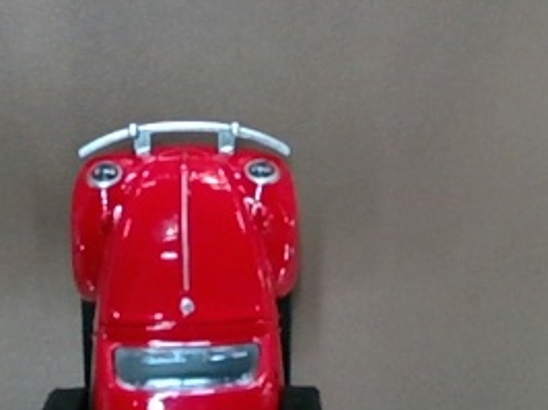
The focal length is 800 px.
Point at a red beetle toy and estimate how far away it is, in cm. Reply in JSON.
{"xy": [184, 225], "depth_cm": 14.9}
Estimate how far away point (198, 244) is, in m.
0.148
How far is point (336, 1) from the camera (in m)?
0.174
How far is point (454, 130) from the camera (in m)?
0.179
